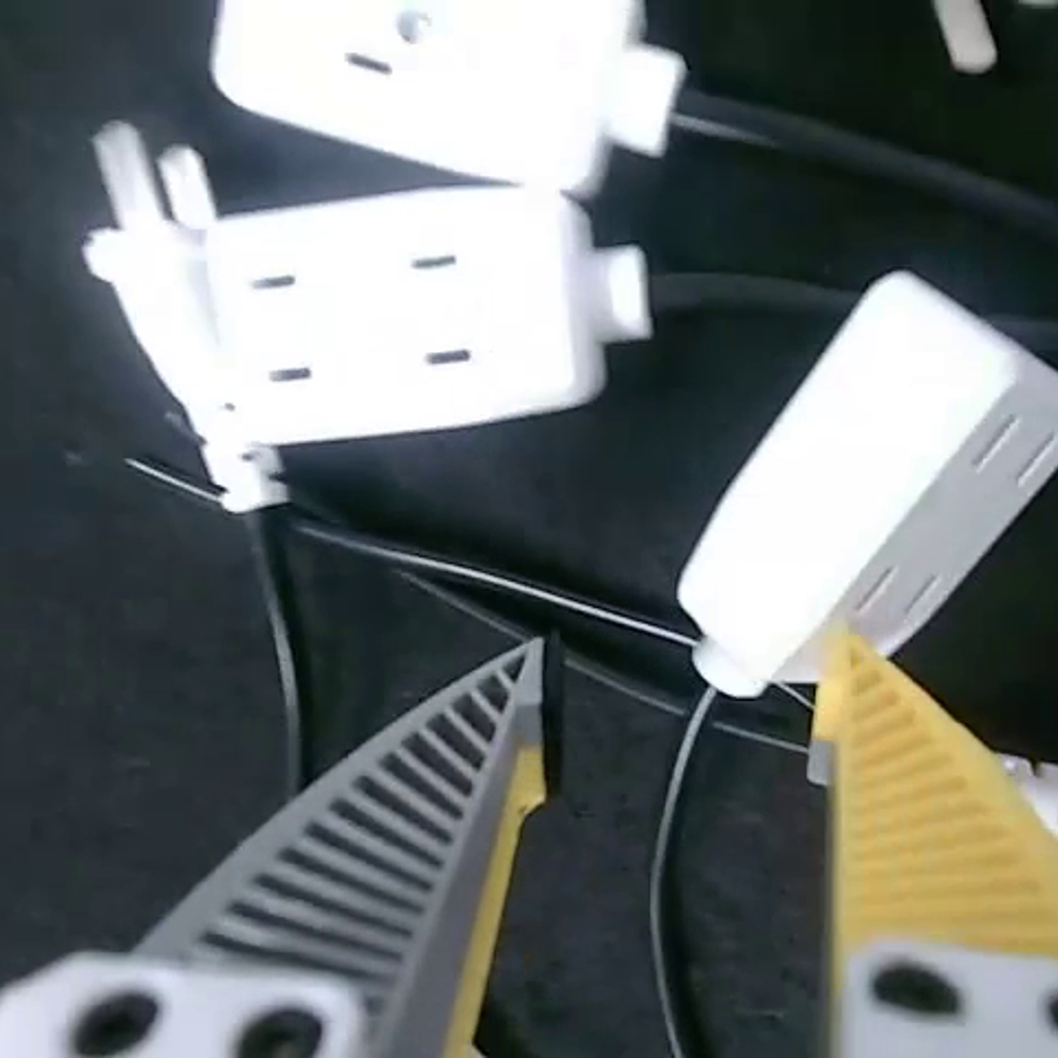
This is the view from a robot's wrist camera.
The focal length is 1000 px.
Query: Sweeping the gripper from the image's left edge toward its right edge, which object does it meet first, the plug at (521, 93) or the white rectangular socket block at (926, 428)?
Result: the plug
Query: Suppose the picture is mirrored top-to-bottom. Is the white rectangular socket block at (926, 428) then to the left or right of the plug at (521, 93)?
Result: right
Query: Which of the white rectangular socket block at (926, 428) or the plug at (521, 93) would a wiper moving upward from the image's bottom border reach sooner?
Result: the white rectangular socket block
